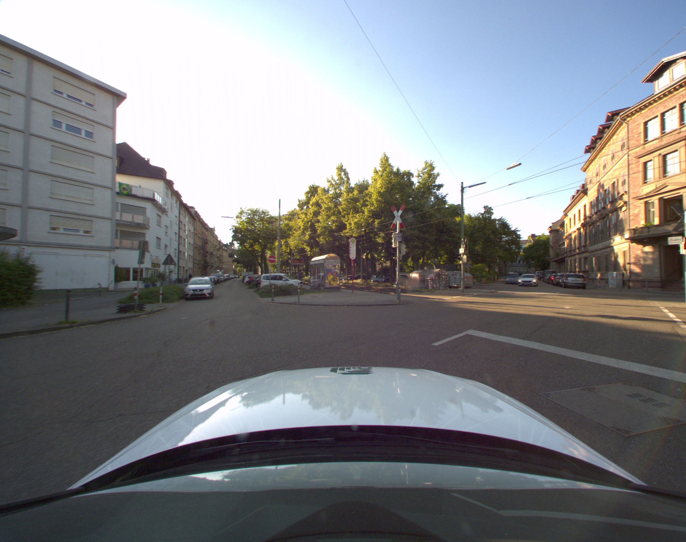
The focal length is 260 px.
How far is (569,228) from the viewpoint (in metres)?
48.2

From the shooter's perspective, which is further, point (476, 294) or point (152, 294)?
point (476, 294)

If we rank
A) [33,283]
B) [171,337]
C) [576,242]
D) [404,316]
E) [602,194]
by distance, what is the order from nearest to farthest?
[171,337], [404,316], [33,283], [602,194], [576,242]

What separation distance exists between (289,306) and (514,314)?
878cm

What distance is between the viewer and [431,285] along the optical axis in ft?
74.1

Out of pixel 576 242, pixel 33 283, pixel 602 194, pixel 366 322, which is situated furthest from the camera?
pixel 576 242

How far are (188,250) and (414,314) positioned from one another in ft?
196

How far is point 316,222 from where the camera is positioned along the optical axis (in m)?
44.1

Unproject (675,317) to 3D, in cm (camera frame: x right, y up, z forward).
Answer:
(1031, -148, 806)

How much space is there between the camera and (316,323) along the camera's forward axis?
25.1 feet

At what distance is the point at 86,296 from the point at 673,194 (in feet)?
155

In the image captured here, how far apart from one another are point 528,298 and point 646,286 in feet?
62.8

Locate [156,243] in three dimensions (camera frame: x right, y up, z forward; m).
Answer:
(-25.09, 3.40, 33.61)

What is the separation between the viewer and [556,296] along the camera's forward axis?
1572cm

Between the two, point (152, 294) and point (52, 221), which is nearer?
point (152, 294)

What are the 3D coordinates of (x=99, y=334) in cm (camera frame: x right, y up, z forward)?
(-636, -164, 656)

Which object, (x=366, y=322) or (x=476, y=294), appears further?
(x=476, y=294)

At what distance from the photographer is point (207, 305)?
13715 mm

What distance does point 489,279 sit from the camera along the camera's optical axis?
129 ft

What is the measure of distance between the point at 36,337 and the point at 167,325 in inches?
103

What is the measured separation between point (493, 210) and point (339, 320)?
152ft

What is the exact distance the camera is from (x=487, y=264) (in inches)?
2079

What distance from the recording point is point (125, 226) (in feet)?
93.8
